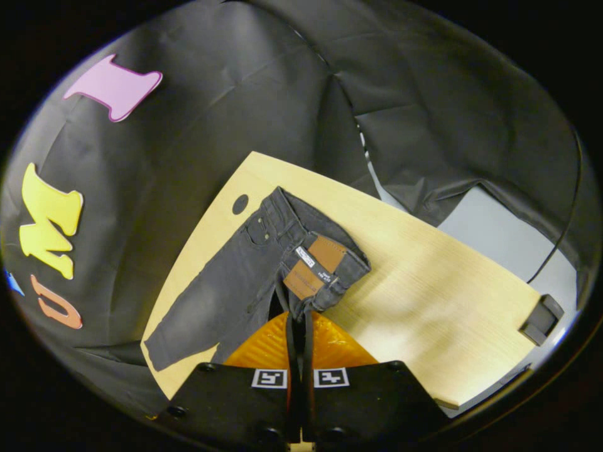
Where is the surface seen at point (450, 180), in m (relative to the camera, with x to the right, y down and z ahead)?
(0.721, -0.255, 0.756)

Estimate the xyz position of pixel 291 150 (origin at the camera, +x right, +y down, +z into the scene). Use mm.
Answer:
(-28, -256, 561)

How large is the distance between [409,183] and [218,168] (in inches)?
32.69

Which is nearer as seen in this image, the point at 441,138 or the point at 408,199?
the point at 441,138

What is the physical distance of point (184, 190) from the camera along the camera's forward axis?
0.41 metres

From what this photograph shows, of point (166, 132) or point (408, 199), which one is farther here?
point (408, 199)

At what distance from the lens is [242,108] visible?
393mm

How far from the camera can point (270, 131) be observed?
478 millimetres

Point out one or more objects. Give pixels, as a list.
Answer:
- small black block (541, 319)
- dark jeans (237, 276)

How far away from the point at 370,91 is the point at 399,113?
137 millimetres

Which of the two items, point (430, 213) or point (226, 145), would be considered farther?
point (430, 213)

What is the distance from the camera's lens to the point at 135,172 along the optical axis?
0.30 meters

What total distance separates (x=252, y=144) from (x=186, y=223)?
11.28 inches

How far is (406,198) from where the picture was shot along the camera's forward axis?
89.2 centimetres

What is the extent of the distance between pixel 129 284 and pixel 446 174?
50.67 inches

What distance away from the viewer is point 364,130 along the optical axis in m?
0.68

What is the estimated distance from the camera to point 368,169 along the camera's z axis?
912 mm

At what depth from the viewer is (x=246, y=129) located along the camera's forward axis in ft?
1.42
